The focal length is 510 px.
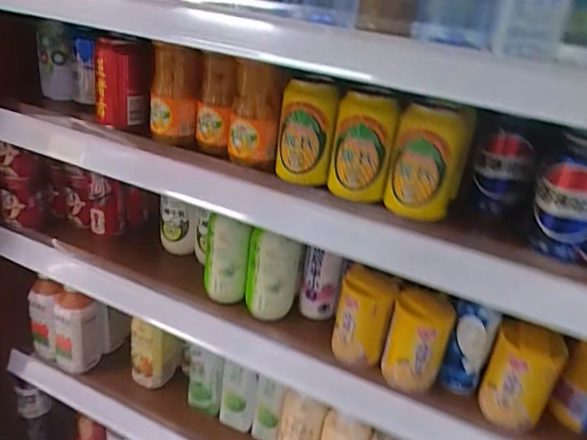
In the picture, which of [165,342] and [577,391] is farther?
[165,342]

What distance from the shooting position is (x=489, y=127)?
498 millimetres

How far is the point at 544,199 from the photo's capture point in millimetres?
453

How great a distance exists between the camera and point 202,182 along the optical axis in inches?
22.36

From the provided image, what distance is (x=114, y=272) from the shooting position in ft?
2.360

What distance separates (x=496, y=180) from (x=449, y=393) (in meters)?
0.254

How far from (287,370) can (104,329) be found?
15.68 inches

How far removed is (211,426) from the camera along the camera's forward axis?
81.8 centimetres

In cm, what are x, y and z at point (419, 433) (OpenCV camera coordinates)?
(14.0, 23.6, 56.4)

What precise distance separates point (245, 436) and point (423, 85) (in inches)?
23.78

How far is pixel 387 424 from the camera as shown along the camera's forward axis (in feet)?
1.891

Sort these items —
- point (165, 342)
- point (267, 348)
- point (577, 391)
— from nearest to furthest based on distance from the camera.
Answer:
point (577, 391)
point (267, 348)
point (165, 342)

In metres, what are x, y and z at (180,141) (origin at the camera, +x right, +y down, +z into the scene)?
(-0.137, -0.095, 0.618)

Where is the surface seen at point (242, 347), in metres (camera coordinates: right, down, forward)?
(-0.064, 0.160, 0.643)

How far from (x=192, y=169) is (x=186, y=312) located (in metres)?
0.206

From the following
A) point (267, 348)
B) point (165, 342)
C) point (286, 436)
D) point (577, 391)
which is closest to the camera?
point (577, 391)

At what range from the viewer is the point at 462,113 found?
1.576 ft

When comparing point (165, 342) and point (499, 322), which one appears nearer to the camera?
point (499, 322)

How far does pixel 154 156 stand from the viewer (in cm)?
62.6

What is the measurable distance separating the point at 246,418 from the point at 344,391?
0.272 meters

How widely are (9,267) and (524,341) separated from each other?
2.495ft

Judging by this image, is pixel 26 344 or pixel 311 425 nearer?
pixel 311 425

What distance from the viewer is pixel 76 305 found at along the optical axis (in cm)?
83.3
